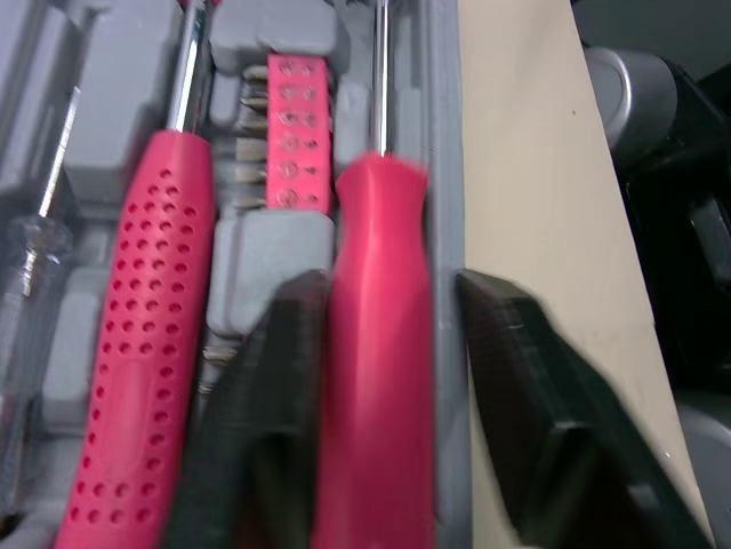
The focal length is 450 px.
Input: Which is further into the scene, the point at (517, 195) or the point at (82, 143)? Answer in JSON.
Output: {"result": "point at (517, 195)"}
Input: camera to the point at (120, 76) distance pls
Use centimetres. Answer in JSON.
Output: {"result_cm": 11.1}
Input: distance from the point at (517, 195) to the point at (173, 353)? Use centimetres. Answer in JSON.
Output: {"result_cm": 10.8}
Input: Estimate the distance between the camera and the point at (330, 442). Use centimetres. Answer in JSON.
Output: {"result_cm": 8.4}
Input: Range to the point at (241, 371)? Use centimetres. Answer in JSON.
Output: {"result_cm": 6.4}
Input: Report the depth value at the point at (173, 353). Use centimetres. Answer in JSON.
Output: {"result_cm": 9.3}
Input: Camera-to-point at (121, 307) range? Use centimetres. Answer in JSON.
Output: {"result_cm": 9.3}
